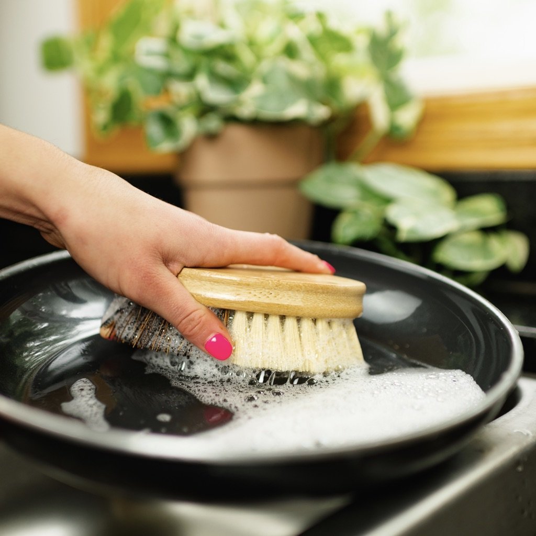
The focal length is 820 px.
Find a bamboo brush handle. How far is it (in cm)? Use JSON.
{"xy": [274, 290], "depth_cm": 39.8}
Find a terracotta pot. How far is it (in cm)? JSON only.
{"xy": [252, 177], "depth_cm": 73.0}
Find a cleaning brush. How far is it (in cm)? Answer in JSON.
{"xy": [259, 318], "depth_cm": 40.6}
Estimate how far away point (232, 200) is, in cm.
73.5
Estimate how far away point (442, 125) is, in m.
0.736
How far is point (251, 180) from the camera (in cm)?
73.1
